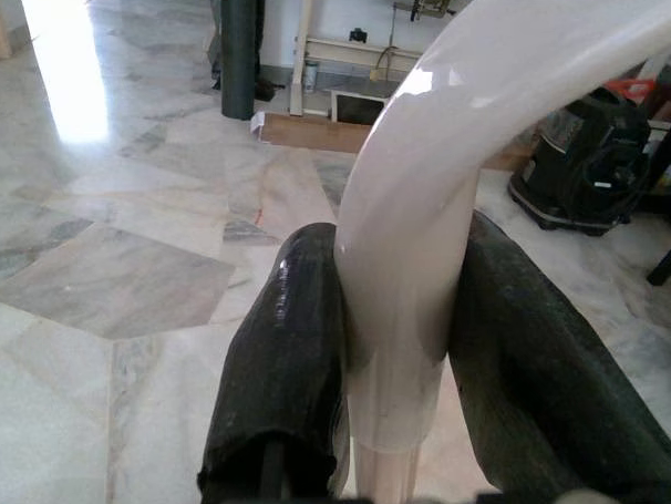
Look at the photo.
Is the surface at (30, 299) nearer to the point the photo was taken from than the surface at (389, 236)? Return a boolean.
false
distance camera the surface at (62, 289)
Estimated at 99.3 cm.
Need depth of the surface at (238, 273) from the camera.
That's 112.1 cm.
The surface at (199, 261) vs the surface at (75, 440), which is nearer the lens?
That's the surface at (75, 440).
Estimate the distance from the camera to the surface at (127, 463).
I'd estimate 75.6 cm.
